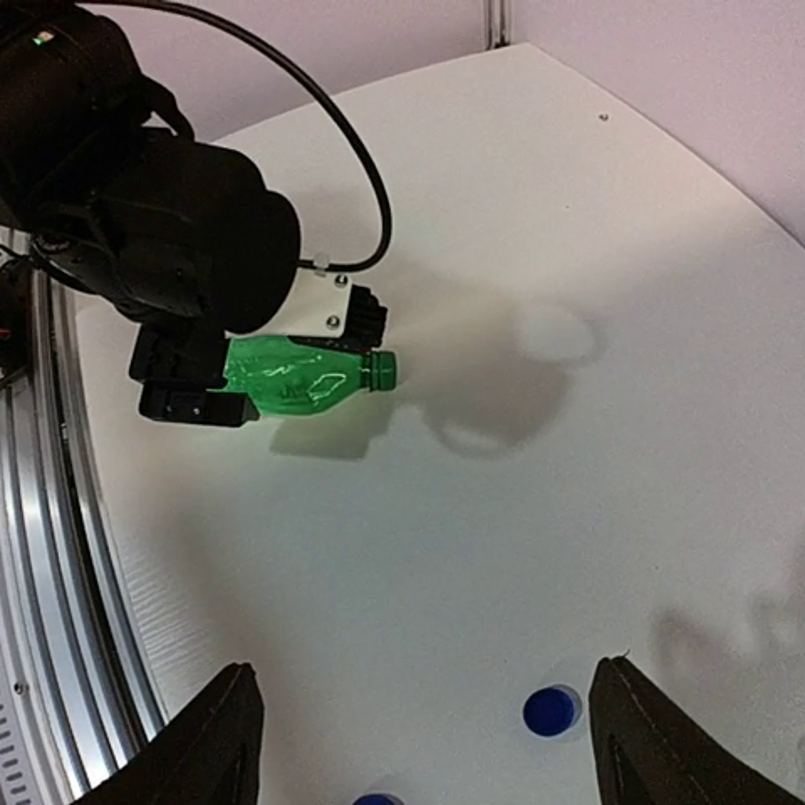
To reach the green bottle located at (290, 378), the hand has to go left.
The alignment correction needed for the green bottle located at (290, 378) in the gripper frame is 91 millimetres left and 67 millimetres down.
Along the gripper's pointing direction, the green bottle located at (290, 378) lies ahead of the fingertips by 311 millimetres.
